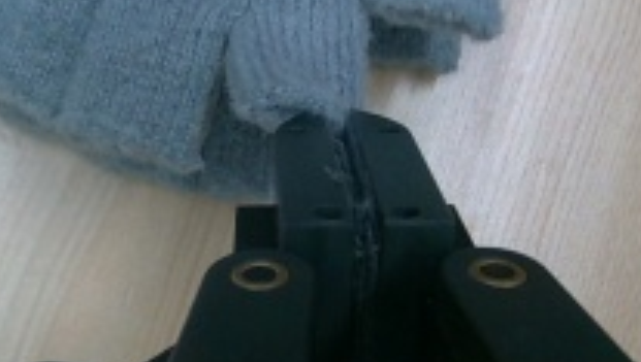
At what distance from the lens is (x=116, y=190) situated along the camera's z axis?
148 mm

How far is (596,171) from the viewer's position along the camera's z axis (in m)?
0.16

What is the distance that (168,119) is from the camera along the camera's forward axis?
0.12 m

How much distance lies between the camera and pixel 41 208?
14.6 centimetres

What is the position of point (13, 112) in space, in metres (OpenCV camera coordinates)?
(-0.069, -0.015, 0.147)

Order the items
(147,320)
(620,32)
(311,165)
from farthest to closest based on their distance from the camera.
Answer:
(620,32) → (147,320) → (311,165)

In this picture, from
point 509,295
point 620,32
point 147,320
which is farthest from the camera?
point 620,32

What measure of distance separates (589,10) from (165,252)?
0.12 meters

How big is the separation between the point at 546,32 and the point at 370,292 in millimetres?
106

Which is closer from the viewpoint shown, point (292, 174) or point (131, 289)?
point (292, 174)

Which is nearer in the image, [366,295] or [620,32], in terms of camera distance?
[366,295]

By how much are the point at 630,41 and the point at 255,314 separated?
5.41 inches

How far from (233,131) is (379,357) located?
0.06 meters

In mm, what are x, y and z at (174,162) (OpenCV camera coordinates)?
(-27, -3, 125)

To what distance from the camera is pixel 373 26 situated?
0.496 feet

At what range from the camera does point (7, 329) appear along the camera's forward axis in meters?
0.14

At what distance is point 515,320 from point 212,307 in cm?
3.1

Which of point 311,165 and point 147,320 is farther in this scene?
point 147,320

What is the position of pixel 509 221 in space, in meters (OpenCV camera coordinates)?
(0.044, 0.009, 0.160)

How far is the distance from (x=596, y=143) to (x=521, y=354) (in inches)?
4.45

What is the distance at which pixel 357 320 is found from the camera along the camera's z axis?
87mm

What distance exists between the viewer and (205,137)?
0.422ft

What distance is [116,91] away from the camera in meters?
0.13
